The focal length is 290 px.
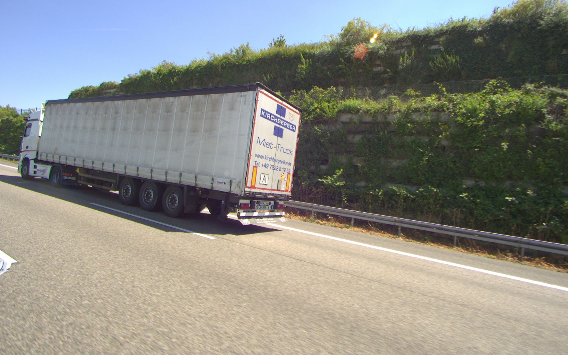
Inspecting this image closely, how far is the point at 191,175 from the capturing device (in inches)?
351

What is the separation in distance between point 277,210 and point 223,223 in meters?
2.53

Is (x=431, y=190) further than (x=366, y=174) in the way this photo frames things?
No

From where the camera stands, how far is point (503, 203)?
1237cm

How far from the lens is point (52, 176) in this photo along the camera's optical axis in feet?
45.4

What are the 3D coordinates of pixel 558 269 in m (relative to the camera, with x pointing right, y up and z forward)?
(8.86, -2.62, 9.47)

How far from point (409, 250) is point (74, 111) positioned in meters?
15.0

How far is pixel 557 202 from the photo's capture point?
1129cm

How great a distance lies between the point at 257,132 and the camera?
775 cm

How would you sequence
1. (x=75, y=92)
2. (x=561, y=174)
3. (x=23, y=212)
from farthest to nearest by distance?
(x=75, y=92) → (x=561, y=174) → (x=23, y=212)

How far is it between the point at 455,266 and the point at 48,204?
39.0 ft

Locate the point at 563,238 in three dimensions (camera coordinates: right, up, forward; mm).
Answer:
(10417, -1908, 10938)

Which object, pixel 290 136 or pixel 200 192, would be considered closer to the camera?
pixel 290 136

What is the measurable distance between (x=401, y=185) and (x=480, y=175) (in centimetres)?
337

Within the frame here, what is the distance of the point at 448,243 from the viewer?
12655 mm

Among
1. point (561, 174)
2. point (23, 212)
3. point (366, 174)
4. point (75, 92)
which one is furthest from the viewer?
point (75, 92)

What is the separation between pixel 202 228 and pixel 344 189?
9.43 metres

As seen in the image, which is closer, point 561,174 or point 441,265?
point 441,265

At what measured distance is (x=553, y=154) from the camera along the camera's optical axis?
1196 centimetres

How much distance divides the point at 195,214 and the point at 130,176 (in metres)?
3.69

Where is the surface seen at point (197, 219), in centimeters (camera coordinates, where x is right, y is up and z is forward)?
(-265, -97, 879)

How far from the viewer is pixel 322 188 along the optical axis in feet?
53.3

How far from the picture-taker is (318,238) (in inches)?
366
